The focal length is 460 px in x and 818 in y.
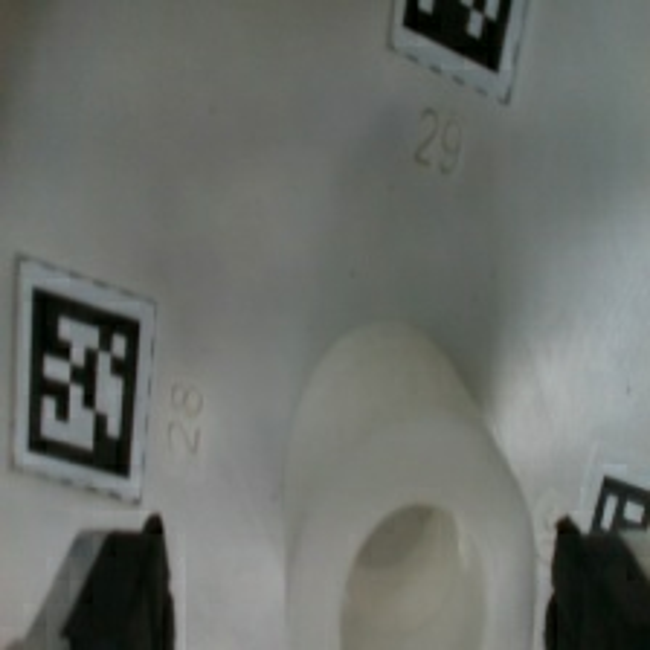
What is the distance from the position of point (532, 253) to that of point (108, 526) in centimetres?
9.5

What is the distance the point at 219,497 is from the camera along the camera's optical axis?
0.324ft

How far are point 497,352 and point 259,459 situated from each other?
5.3 centimetres

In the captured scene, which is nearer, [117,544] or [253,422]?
[117,544]

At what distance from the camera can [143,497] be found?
9.7cm

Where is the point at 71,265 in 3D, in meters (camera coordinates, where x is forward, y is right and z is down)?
(0.088, -0.049, -0.006)

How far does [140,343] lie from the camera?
9.2 cm

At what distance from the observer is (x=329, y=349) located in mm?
96

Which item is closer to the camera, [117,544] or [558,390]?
[117,544]

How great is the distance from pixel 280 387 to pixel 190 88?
37mm

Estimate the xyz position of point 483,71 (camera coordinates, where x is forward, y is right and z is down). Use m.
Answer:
(0.091, 0.030, -0.028)

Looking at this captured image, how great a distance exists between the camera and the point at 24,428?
9.2cm

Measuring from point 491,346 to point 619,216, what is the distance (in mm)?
31

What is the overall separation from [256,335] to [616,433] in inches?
3.25

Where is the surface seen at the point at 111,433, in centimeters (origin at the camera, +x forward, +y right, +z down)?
(9.4, -4.4, 1.3)

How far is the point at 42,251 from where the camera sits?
0.284 feet

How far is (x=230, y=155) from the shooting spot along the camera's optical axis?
0.287ft

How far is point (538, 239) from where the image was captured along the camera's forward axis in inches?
3.82

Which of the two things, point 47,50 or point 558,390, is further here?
point 558,390

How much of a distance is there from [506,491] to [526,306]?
1.24 inches

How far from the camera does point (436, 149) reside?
92mm
